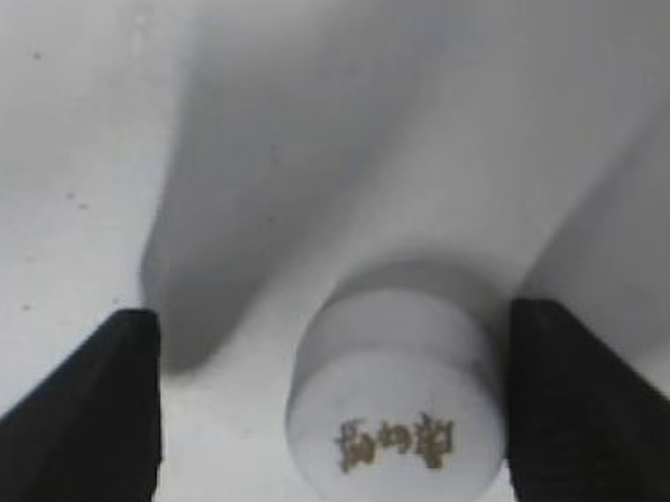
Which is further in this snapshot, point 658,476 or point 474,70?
point 474,70

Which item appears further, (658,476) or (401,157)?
(401,157)

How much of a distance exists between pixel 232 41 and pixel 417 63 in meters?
0.023

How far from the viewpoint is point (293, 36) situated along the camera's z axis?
0.338 feet

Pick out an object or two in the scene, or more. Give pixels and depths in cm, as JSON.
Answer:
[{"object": "cap", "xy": [398, 412], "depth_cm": 10.9}]

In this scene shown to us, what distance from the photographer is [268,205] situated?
114 millimetres

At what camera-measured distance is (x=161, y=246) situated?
119mm

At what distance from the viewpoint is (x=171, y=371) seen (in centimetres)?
12.9

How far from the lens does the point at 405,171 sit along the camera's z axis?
11.0 cm

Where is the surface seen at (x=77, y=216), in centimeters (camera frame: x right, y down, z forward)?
(-3.5, -0.5, 11.8)

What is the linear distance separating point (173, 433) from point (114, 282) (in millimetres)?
27

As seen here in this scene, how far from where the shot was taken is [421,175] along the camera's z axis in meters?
0.110

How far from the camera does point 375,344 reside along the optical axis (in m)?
0.108

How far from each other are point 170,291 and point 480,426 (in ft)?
0.149

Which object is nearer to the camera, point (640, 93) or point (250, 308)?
point (640, 93)

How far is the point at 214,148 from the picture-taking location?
0.364 ft

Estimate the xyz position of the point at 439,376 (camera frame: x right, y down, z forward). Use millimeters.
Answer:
(13, 15, 108)

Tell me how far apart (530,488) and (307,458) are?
0.091ft
